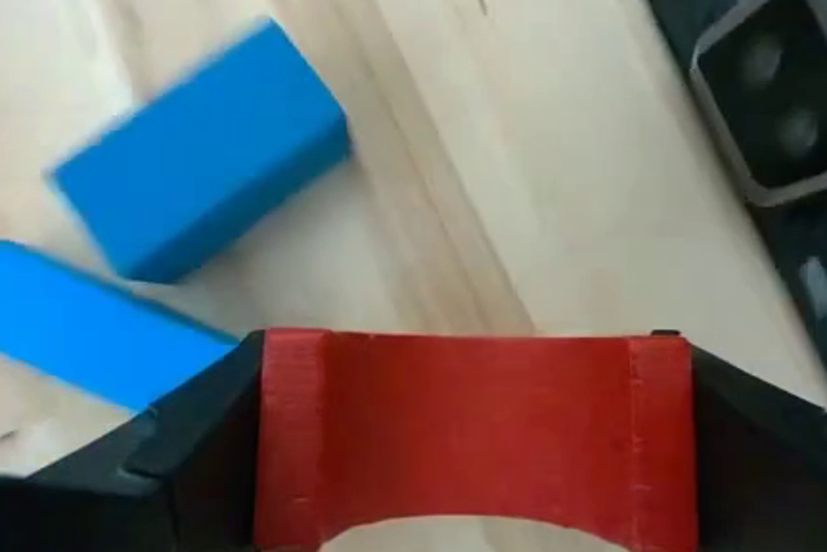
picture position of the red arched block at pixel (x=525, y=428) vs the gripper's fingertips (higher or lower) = lower
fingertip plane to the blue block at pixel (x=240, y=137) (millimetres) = 40
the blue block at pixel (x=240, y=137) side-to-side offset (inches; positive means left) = 2
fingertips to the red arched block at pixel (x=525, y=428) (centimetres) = 2
